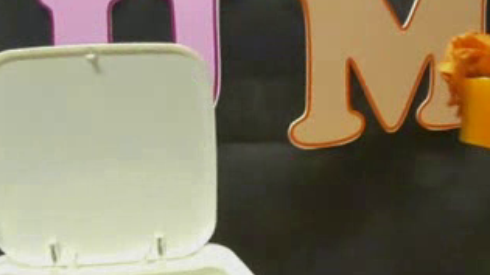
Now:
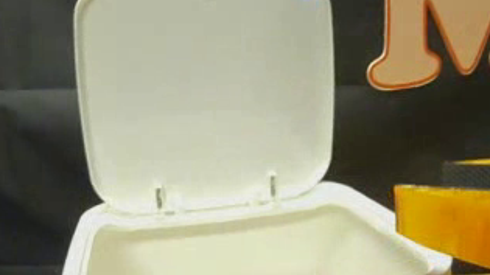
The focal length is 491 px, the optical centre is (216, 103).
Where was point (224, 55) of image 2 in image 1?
[109, 127]
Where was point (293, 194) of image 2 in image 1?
[179, 255]
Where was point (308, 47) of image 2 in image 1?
[191, 120]
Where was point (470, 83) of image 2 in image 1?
[394, 140]
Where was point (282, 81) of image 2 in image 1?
[165, 151]
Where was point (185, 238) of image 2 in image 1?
out of view
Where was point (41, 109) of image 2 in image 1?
out of view
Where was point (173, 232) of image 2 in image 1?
out of view
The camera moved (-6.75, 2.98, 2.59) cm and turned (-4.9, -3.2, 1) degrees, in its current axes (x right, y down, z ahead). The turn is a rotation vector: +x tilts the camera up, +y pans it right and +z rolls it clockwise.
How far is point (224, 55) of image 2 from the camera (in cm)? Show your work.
Same point in image 1: (109, 127)
Lens distortion: too large to triangulate
Estimated depth ≈ 35.4 cm
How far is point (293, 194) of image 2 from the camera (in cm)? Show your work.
Same point in image 1: (179, 255)
Lens distortion: too large to triangulate
Estimated depth ≈ 38.9 cm
